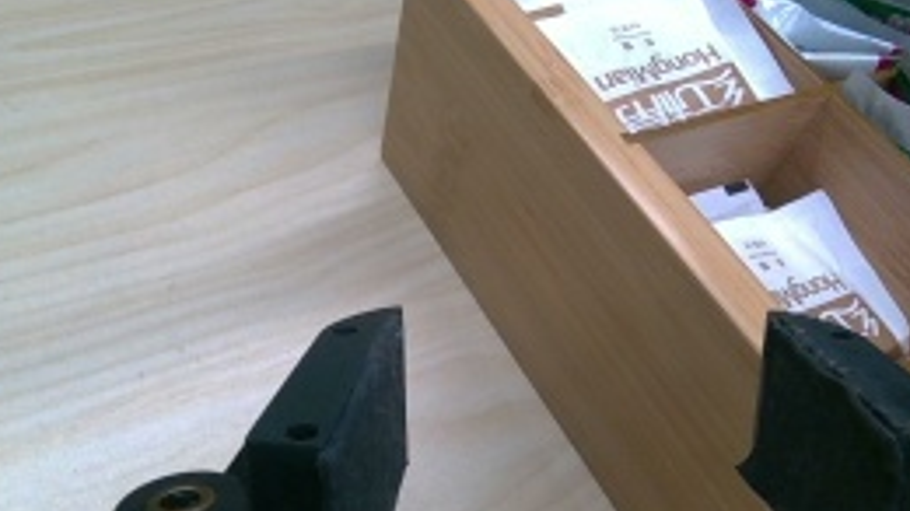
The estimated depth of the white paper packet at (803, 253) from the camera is 0.19 metres.
